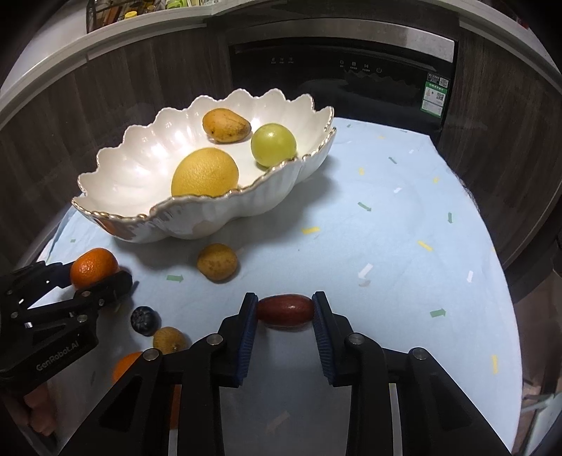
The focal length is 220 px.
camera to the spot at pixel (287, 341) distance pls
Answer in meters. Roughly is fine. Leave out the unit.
0.12

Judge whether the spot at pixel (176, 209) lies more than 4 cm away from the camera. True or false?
True.

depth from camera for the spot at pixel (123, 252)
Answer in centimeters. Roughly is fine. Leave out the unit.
17

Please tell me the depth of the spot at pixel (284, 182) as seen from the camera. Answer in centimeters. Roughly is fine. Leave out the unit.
13

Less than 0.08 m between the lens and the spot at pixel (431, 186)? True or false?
False.

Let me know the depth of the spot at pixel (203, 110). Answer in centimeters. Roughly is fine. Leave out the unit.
27

